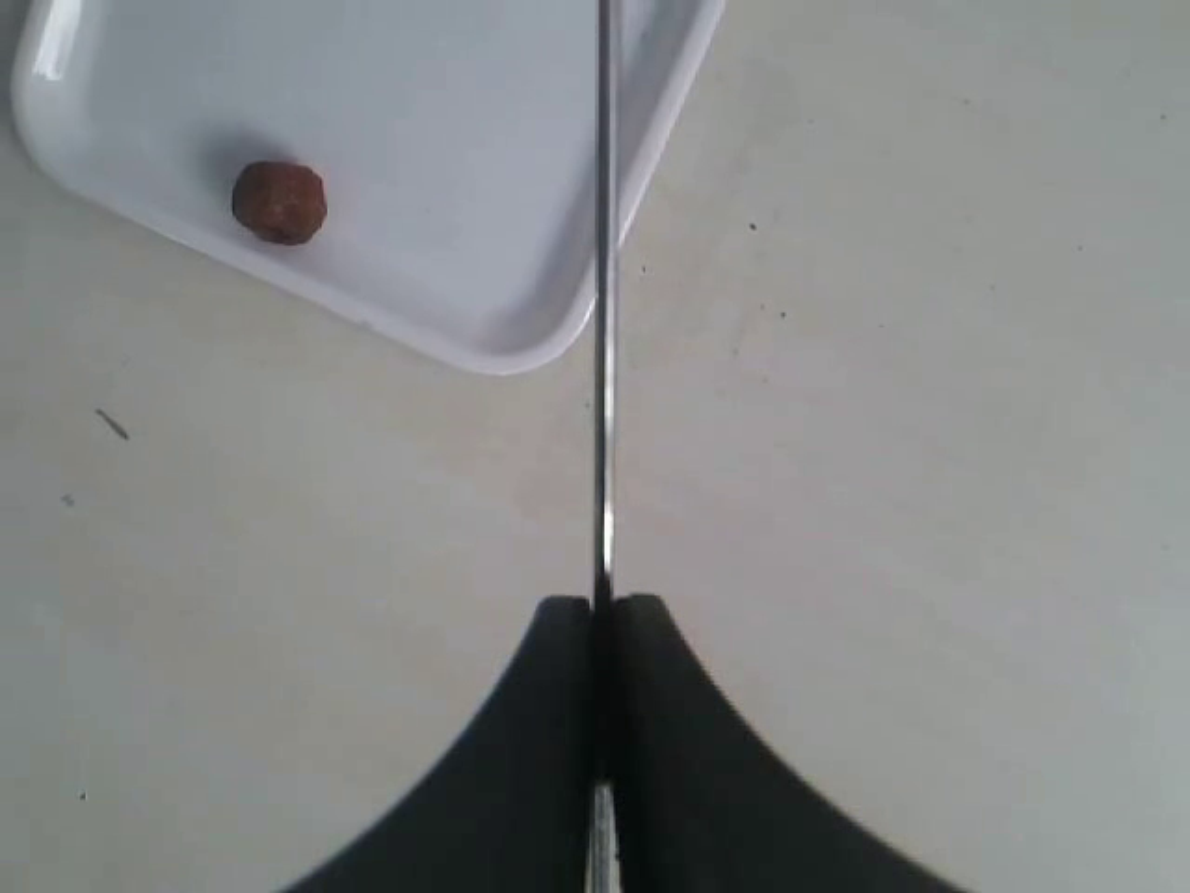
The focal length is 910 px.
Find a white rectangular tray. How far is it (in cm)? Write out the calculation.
Pixel: (439, 116)
Edges: (66, 186), (592, 186)
Size in the image = 592 − 66 = 526 px
Real size ≈ 16.4 cm
Distance = focal length × real size ÷ size in the image = 910 × 16.4 ÷ 526 = 28.4 cm
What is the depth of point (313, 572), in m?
0.303
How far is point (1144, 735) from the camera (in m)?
0.273
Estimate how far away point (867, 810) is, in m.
0.288
